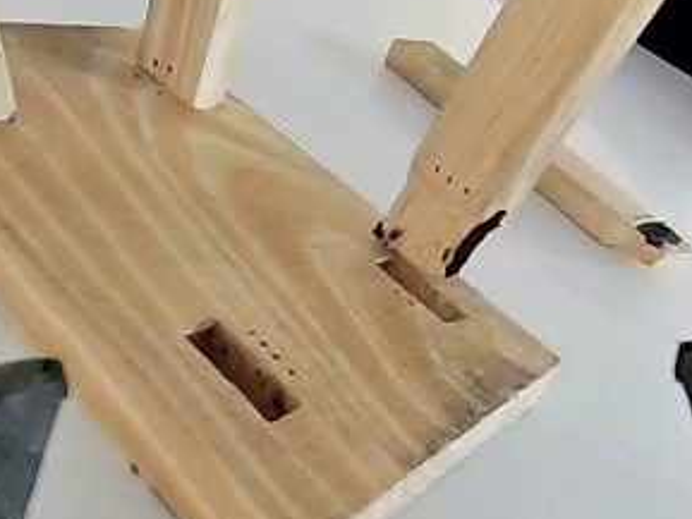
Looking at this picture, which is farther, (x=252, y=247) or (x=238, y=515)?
(x=252, y=247)

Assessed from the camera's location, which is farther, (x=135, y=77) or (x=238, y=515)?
(x=135, y=77)

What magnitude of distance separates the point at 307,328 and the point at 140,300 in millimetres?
49

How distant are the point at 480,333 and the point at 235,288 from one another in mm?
85

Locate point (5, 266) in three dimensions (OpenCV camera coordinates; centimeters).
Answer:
(-9.1, 0.2, 19.4)

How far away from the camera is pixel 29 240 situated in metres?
0.199

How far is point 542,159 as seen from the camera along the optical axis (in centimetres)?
23.5

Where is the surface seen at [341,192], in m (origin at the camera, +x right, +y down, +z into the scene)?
(-0.002, -0.026, 0.287)

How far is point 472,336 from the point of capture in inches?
9.54

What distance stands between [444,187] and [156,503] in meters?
0.138

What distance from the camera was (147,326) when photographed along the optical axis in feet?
0.622

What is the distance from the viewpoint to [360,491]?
0.559ft

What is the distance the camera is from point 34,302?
188 mm

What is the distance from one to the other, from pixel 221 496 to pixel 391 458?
4.7 centimetres

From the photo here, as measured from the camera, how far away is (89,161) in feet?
0.787

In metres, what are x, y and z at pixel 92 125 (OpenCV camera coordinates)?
(-0.088, -0.046, 0.257)

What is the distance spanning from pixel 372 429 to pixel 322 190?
0.118 meters

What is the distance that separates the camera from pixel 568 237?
39.4 cm

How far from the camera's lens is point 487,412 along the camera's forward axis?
0.214m

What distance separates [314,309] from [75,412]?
0.076m
